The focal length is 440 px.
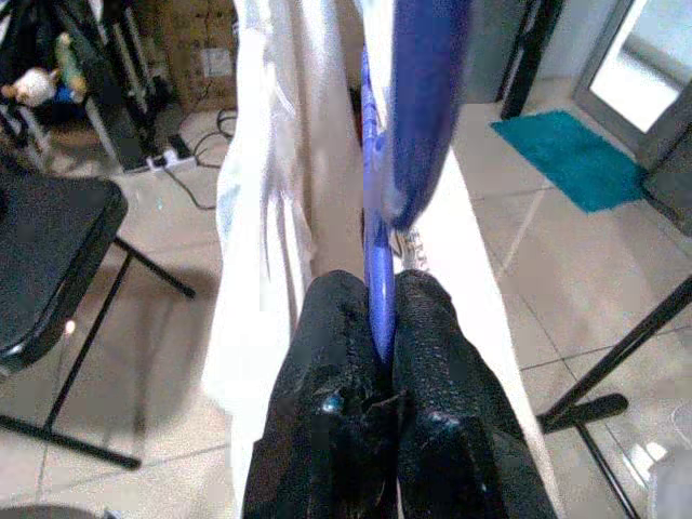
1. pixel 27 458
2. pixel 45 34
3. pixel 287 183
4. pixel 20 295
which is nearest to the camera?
pixel 287 183

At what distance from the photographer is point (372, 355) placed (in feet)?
0.22

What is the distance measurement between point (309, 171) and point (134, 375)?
89.4 cm

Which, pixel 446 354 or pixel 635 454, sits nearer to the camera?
pixel 446 354

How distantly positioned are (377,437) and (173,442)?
900 mm

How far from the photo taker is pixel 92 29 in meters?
1.03

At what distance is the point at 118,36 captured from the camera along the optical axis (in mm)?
1133

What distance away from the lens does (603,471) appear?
2.521 feet

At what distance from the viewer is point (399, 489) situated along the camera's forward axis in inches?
2.49

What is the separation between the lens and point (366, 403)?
61 millimetres

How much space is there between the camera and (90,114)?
1161 millimetres

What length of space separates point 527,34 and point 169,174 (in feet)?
3.94

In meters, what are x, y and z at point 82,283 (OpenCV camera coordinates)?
(-0.428, 0.054, 0.696)

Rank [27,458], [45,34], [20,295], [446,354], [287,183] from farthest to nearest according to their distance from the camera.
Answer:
[45,34], [27,458], [20,295], [287,183], [446,354]

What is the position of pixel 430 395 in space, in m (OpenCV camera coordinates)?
(0.012, 0.020, 0.060)

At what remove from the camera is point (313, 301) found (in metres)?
0.08

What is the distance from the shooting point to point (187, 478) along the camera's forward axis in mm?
786

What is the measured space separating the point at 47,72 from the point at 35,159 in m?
0.27

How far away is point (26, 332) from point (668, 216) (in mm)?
1468

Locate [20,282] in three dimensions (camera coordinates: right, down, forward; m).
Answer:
(-0.501, 0.050, 0.658)

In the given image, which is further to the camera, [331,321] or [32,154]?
[32,154]

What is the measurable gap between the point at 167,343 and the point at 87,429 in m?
0.21

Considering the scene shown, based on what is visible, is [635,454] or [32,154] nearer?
[635,454]
